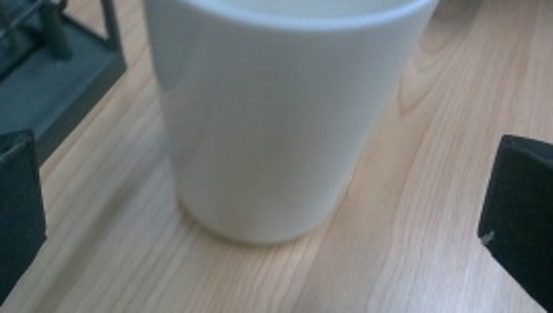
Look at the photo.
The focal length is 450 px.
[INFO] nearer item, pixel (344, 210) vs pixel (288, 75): pixel (288, 75)
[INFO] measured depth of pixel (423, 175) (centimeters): 19.3
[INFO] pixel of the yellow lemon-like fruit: Not visible
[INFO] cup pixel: (288, 61)
